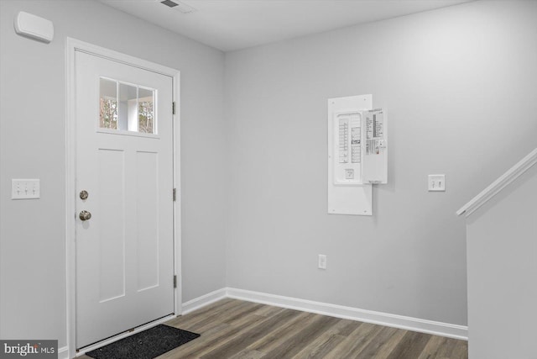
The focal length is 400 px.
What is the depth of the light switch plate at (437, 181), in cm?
313.6
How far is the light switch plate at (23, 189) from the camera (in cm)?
250.8
